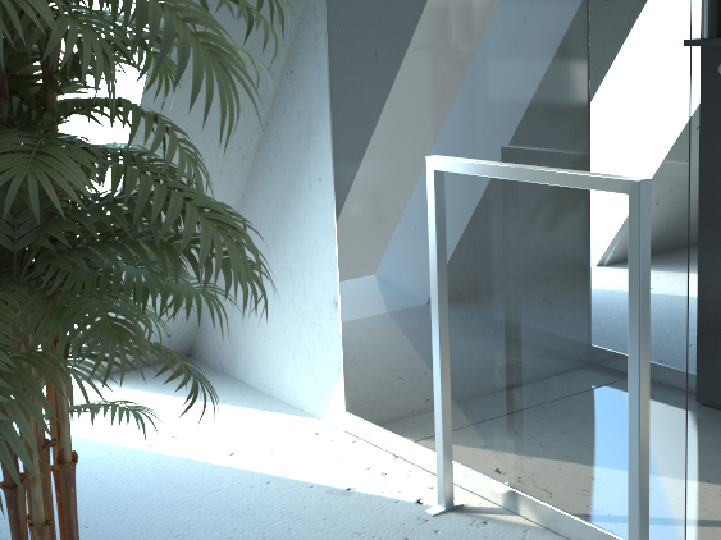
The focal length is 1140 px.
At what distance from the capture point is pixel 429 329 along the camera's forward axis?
9.57ft

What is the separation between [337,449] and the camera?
3.19 metres

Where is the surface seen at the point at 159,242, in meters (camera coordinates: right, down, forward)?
(-0.29, -0.04, 1.63)

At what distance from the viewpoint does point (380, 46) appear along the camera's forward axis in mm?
2891

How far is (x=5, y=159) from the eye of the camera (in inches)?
55.0

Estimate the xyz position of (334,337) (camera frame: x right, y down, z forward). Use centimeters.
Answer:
(-8, 19, 330)

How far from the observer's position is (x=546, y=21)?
2402 millimetres

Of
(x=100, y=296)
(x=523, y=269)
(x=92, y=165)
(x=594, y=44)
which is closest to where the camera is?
(x=92, y=165)

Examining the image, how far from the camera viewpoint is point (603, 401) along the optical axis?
2449mm

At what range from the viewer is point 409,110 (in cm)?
284

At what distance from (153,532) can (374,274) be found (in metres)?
0.90

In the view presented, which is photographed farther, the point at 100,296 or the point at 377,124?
the point at 377,124

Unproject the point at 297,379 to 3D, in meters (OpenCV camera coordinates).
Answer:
(-0.19, 0.34, 3.52)

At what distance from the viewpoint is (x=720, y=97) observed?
3.21 m

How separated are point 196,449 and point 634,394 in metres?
1.46

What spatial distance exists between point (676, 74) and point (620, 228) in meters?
0.34

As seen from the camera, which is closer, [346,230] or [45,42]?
[45,42]

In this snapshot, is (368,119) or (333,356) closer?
(368,119)

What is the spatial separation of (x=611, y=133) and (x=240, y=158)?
1475mm

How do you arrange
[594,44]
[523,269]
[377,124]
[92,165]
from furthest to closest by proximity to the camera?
[377,124] → [523,269] → [594,44] → [92,165]

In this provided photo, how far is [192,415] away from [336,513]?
34.7 inches

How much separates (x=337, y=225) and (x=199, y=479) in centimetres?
79

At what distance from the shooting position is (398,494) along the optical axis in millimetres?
2878
